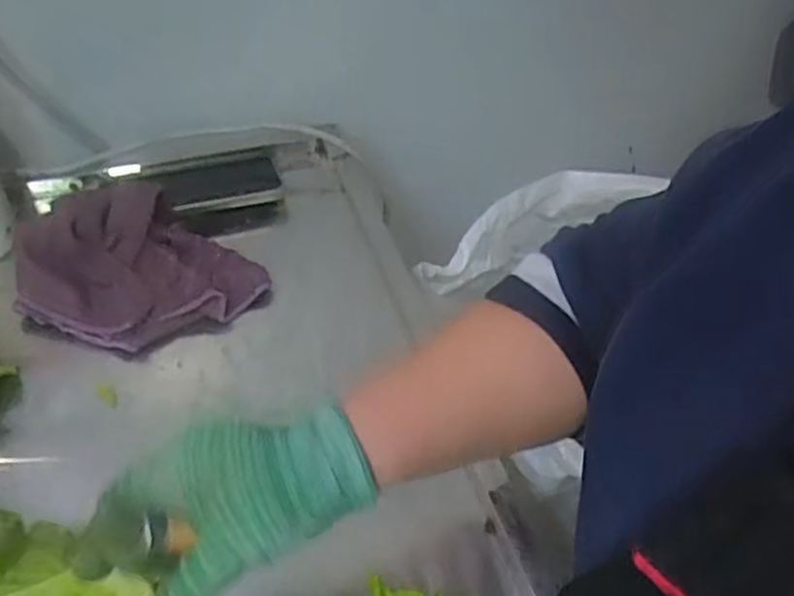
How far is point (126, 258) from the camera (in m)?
0.562
